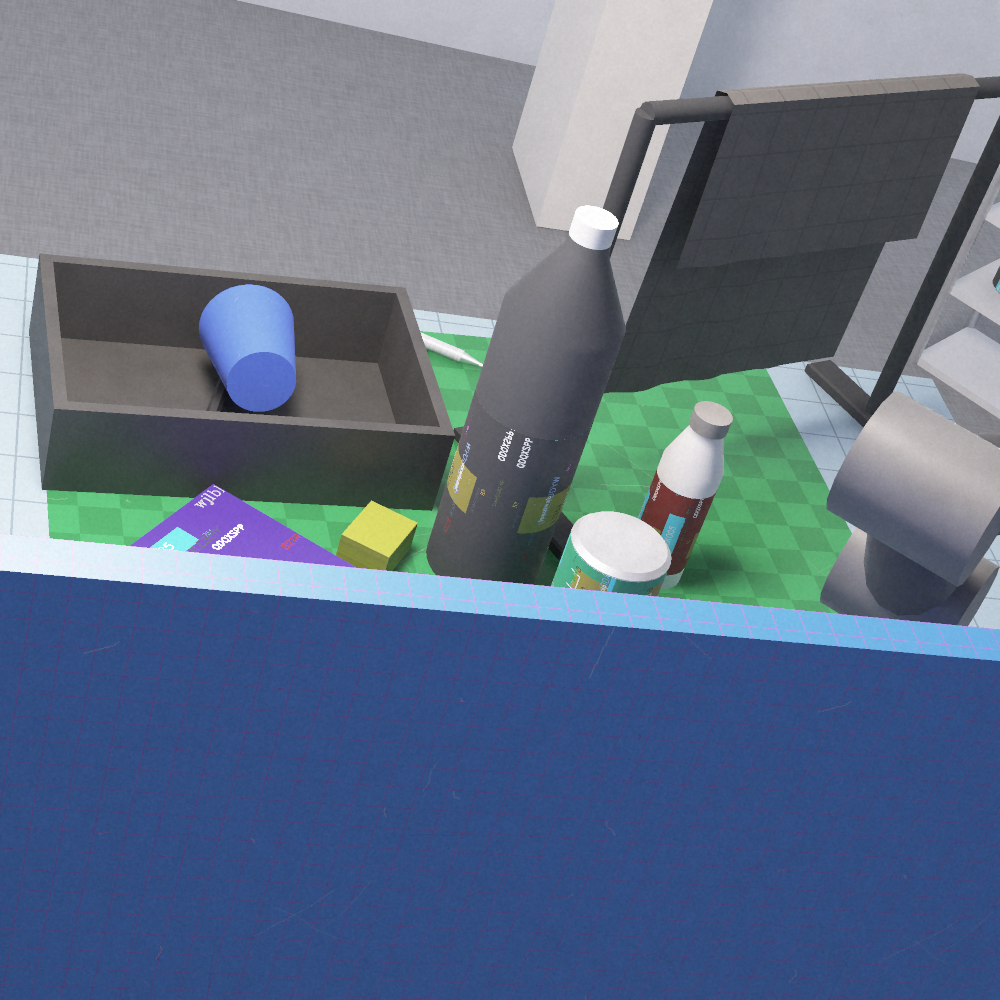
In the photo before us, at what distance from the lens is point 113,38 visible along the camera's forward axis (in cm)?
352.2

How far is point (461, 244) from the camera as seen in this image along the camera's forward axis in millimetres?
3272

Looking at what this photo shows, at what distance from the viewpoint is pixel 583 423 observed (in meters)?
1.38

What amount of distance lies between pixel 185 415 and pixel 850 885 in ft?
2.29

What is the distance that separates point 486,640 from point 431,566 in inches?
28.39

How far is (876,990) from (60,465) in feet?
2.42

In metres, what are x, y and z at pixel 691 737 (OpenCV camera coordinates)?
(0.079, 0.098, 0.811)

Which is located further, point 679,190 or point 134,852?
point 679,190

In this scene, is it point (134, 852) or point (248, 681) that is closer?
point (248, 681)

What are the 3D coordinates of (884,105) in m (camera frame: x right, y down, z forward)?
(0.294, -0.302, 1.495)

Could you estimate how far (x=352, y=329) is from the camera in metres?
1.64

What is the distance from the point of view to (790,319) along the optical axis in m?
1.65

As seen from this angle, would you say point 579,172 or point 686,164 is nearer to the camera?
point 579,172

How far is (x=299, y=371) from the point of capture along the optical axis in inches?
64.07

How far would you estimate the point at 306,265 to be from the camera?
309.7 cm

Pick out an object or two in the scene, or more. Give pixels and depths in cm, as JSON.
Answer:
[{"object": "block", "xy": [377, 538], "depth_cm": 144.5}, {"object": "cup", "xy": [251, 345], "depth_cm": 149.5}]

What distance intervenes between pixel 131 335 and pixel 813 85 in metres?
0.58

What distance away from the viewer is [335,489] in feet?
4.91
